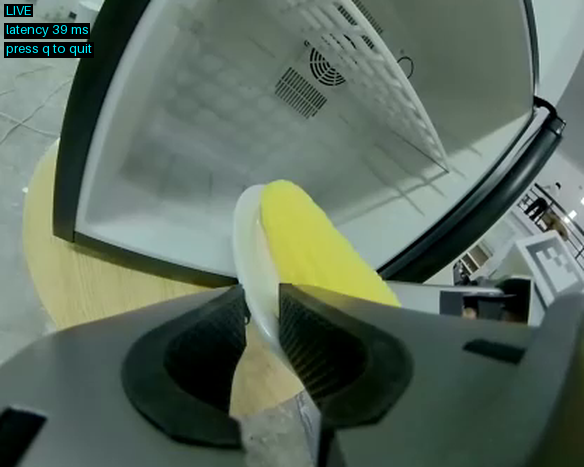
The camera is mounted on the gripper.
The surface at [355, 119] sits 34.9 cm from the camera.
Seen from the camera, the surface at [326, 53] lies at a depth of 21.8 cm.
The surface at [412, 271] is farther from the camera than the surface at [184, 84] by 10.1 cm.
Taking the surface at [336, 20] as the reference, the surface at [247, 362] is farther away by 11.3 cm.
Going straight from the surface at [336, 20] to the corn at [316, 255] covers 19.0 cm.
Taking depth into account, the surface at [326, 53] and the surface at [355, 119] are 15.1 cm apart.
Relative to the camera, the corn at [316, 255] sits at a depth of 13.7 cm.
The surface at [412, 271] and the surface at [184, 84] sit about 43.9 cm from each other.
